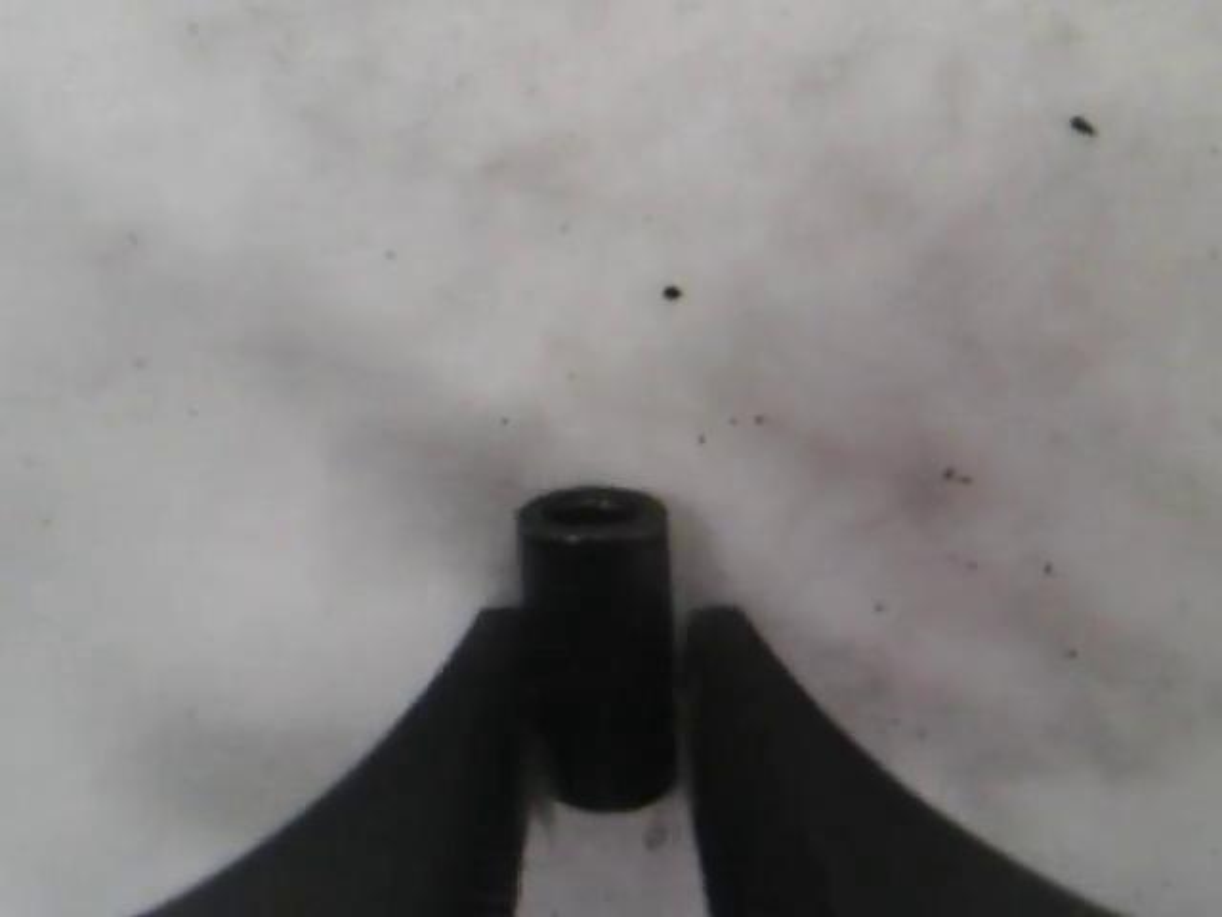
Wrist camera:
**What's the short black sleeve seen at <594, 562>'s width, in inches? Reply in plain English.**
The real-world width of the short black sleeve seen at <594, 562> is close to 0.6 in.

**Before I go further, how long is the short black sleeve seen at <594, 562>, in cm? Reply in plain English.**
The physical length of the short black sleeve seen at <594, 562> comes to roughly 3.7 cm.

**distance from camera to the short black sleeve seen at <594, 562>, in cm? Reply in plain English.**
The range from the camera to the short black sleeve seen at <594, 562> is 10.3 cm.

